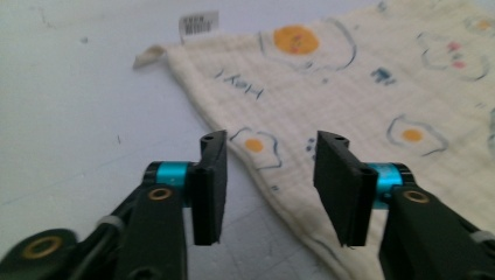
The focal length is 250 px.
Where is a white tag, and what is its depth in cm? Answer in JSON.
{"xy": [199, 25], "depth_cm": 20.8}
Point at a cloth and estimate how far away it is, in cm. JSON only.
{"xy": [375, 75], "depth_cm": 18.3}
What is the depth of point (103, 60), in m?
0.176
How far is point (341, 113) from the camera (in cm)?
15.9
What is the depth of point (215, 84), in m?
0.168
